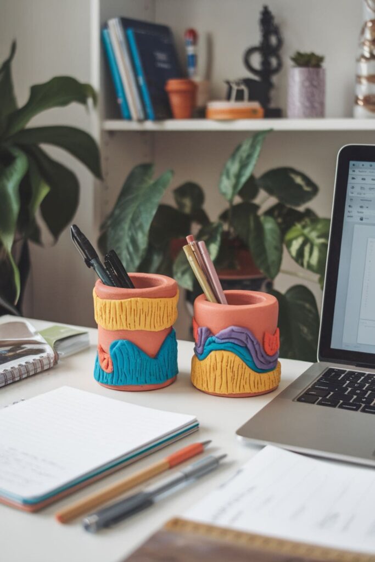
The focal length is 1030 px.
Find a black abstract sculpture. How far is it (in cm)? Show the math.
Location: (265, 64)
Opposite edges: (265, 116), (270, 10)
Size in pixels = √((270 - 265)² + (116 - 10)²) = 106 px
True size ≈ 17.6 cm
Depth = focal length · true size / size in pixels = 1030 · 17.6 / 106 = 171.0 cm
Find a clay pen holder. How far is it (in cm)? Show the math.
Location: (137, 333)
Opposite edges: (132, 390), (141, 273)
Size in pixels = √((141 - 132)² + (390 - 273)²) = 117 px
True size ≈ 11.8 cm
Depth = focal length · true size / size in pixels = 1030 · 11.8 / 117 = 103.9 cm
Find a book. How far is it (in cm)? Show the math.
Location: (125, 68)
Opposite edges: (113, 18), (139, 119)
Size in pixels = √((139 - 113)² + (119 - 18)²) = 104 px
True size ≈ 17.0 cm
Depth = focal length · true size / size in pixels = 1030 · 17.0 / 104 = 168.4 cm
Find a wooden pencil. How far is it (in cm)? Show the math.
Location: (128, 483)
Opposite edges: (56, 518), (209, 441)
Size in pixels = √((209 - 56)² + (518 - 441)²) = 171 px
True size ≈ 14.3 cm
Depth = focal length · true size / size in pixels = 1030 · 14.3 / 171 = 86.1 cm
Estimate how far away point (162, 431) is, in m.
0.938
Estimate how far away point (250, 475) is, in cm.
87.9
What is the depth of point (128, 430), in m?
0.941
